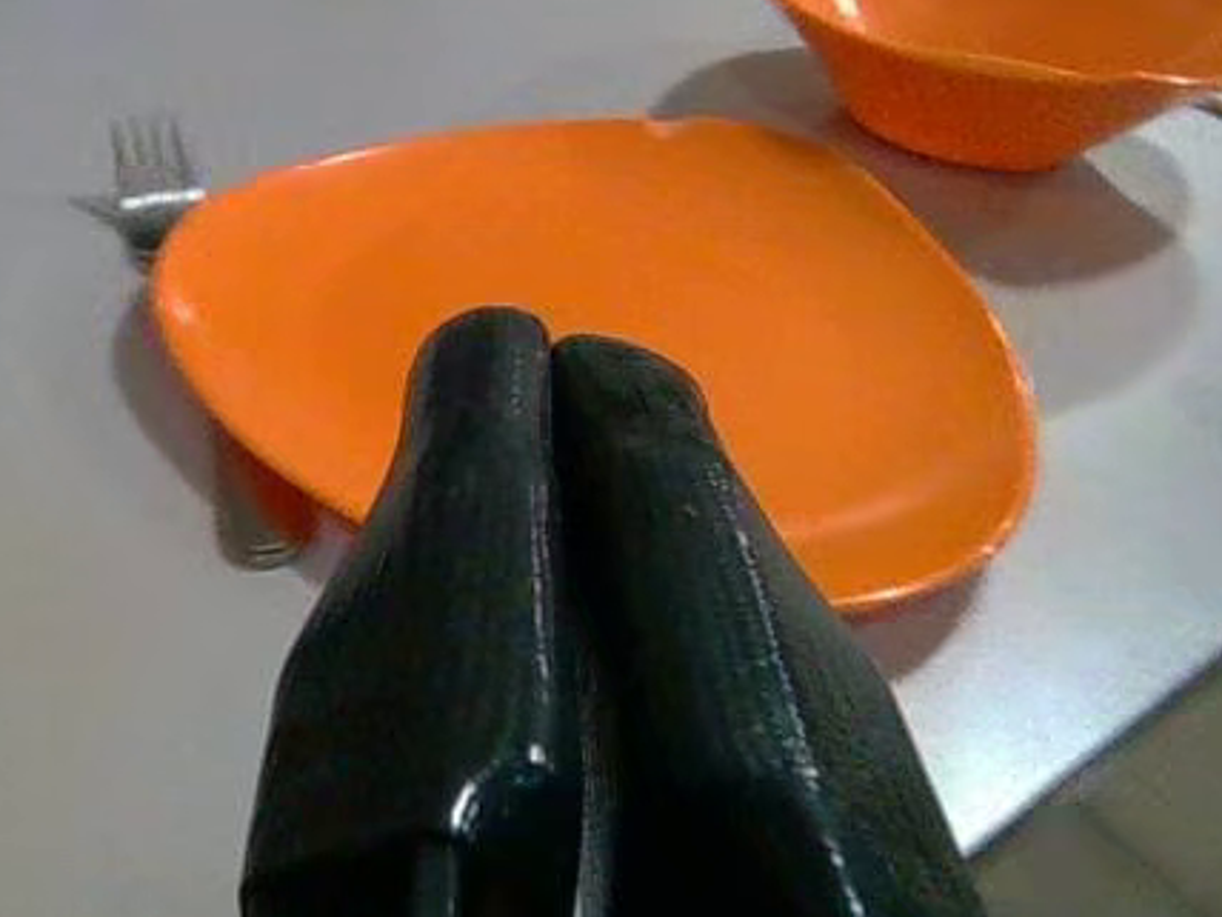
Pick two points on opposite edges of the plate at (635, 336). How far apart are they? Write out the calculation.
Real size ≈ 22.8 cm
Opposite edges: (163, 251), (1031, 408)
Size in the image = √((1031 − 163)² + (408 − 251)²) = 882 px
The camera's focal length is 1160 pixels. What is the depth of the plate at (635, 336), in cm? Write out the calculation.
Depth = focal length × real size ÷ size in the image = 1160 × 22.8 ÷ 882 = 30.0 cm
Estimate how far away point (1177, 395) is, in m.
0.31
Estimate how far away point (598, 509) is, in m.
0.07
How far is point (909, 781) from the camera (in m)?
0.06
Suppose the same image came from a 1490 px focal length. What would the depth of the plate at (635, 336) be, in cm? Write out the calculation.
Depth = focal length × real size ÷ size in the image = 1490 × 22.8 ÷ 882 = 38.5 cm
